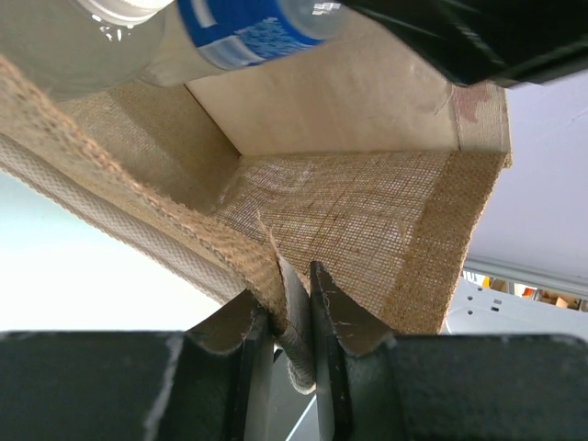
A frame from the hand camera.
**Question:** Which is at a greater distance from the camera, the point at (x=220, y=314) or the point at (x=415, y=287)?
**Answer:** point at (x=415, y=287)

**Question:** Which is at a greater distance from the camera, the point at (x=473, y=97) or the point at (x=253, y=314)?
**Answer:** point at (x=473, y=97)

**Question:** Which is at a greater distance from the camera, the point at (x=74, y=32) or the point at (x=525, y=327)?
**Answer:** point at (x=525, y=327)

